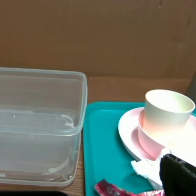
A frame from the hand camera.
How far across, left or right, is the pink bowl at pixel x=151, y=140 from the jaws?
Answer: Approximately 11.6 centimetres to the right.
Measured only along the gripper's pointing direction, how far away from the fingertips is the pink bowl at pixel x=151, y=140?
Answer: Approx. 14.6 centimetres.
